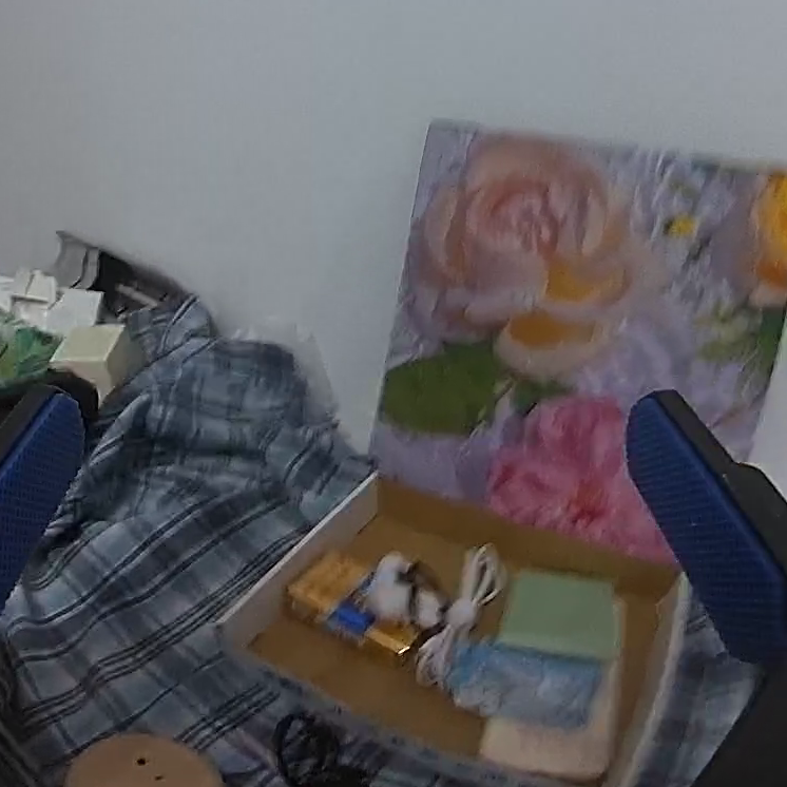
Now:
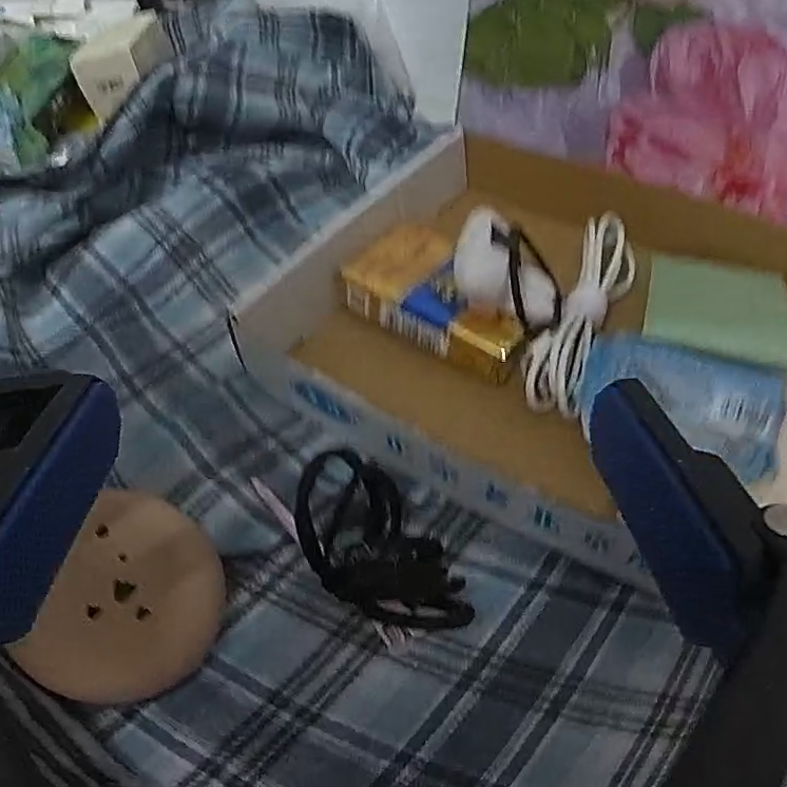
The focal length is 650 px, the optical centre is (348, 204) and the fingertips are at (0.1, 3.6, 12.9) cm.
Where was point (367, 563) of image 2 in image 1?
[319, 779]
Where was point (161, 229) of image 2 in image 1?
[144, 535]
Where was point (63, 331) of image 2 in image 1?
[71, 607]
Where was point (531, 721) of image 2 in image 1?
out of view
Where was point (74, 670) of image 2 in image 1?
out of view
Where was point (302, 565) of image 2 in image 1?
[276, 780]
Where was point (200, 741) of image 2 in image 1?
out of view
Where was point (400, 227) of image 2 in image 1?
[329, 552]
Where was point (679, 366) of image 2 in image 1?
[521, 663]
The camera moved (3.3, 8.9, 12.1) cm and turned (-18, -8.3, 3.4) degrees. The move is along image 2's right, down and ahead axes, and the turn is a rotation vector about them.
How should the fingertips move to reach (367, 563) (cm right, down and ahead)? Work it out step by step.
Same point in image 1: (319, 779)
Lens distortion: too large to triangulate
Estimated depth ≈ 16.7 cm
Right of the camera ≈ 0.5 cm
Down from the camera ≈ 10.4 cm
Offset = (right, down, depth) - fingertips = (0.5, 10.4, 16.7) - (0.1, 3.6, 12.9) = (0.4, 6.8, 3.8) cm
Between the fingers? no
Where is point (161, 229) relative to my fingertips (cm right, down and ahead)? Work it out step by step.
Same point in image 1: (144, 535)
Lens distortion: too large to triangulate
Estimated depth ≈ 34.4 cm
Right of the camera ≈ -10.2 cm
Down from the camera ≈ 1.4 cm
Offset = (right, down, depth) - fingertips = (-10.2, 1.4, 34.4) - (0.1, 3.6, 12.9) = (-10.3, -2.2, 21.5) cm
Between the fingers? no
